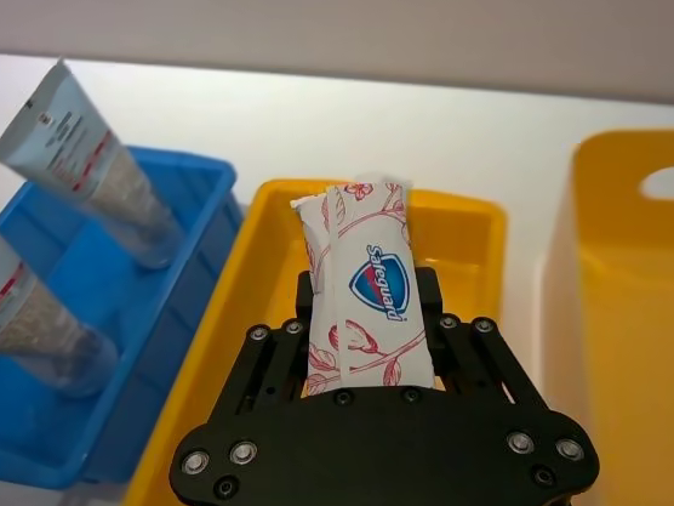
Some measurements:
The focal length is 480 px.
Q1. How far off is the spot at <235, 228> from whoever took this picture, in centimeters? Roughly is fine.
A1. About 40 cm from the camera.

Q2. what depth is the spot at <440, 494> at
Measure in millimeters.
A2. Maybe 97 mm.

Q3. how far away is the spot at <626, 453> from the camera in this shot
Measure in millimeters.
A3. It's roughly 292 mm from the lens.

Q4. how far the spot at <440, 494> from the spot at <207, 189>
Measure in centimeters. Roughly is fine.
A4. I get 34 cm.

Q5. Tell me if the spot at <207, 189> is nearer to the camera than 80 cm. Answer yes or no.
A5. Yes.

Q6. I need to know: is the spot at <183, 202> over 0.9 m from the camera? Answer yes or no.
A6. No.

